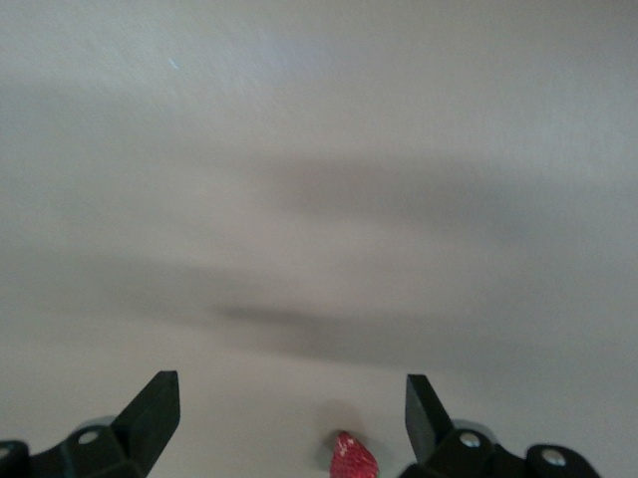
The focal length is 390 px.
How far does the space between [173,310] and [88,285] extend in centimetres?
5.1

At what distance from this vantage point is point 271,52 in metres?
0.19

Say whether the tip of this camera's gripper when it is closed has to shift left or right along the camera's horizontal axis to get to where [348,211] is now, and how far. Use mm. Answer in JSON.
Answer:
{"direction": "right", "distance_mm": 25}

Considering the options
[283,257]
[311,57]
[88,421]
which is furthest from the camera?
[88,421]

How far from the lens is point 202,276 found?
0.22 m

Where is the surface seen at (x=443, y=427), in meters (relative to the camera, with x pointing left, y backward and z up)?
(-0.036, -0.113, -0.055)

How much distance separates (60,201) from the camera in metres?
0.21

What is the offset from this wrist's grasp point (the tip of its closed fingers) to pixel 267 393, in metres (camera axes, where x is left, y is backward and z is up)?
(0.024, -0.082, -0.038)

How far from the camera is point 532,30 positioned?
0.605 ft

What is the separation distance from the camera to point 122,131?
7.77 inches

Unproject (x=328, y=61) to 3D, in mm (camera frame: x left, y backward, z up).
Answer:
(-3, -188, 88)

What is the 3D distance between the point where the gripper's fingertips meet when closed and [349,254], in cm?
7.9

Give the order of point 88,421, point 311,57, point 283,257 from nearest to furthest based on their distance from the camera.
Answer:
point 311,57, point 283,257, point 88,421

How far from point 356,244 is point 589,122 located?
0.447ft

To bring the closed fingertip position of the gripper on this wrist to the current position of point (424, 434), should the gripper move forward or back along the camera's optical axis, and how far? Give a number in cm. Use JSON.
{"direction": "back", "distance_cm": 4.3}

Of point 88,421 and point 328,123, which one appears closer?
point 328,123

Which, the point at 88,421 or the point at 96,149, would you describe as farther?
the point at 88,421

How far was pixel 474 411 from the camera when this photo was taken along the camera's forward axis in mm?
251

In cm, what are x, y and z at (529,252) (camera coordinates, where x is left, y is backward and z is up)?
(-11.9, -21.8, -0.7)

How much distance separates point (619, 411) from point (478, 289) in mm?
137

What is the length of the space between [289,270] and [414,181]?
8.5cm

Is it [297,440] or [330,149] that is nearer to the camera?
[330,149]

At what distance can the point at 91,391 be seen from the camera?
245 millimetres

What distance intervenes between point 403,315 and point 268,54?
16.0cm

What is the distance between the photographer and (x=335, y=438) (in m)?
0.26

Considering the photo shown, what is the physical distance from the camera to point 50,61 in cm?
18.7

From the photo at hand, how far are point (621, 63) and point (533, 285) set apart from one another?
0.12 m
